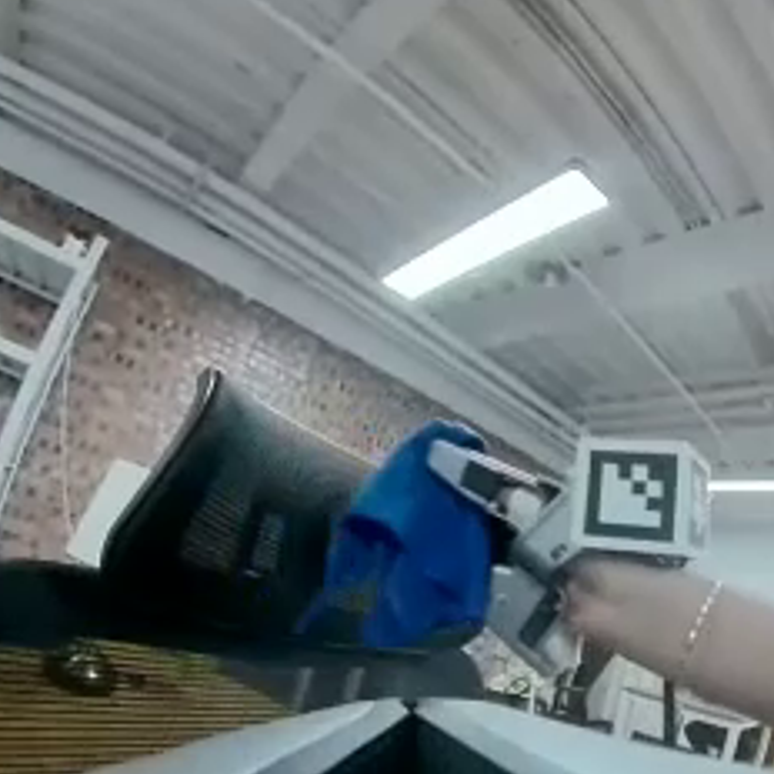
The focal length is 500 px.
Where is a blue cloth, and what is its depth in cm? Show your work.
Location: (412, 538)
Edge pixels: (384, 648), (459, 423)
Span in the image = √((459 − 384)² + (648 − 423)²) = 237 px
Real span ≈ 18.2 cm
Distance from the camera = focal length × real span / span in the image = 500 × 18.2 / 237 = 38.4 cm
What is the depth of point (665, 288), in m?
2.188
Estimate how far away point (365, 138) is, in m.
2.164
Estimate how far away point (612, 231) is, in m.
2.310
